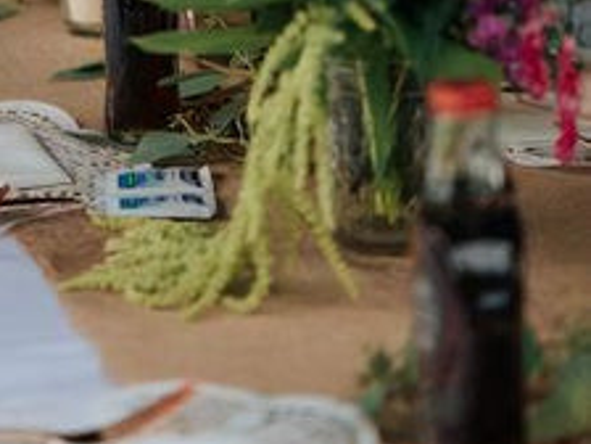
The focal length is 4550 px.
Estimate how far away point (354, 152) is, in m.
2.85
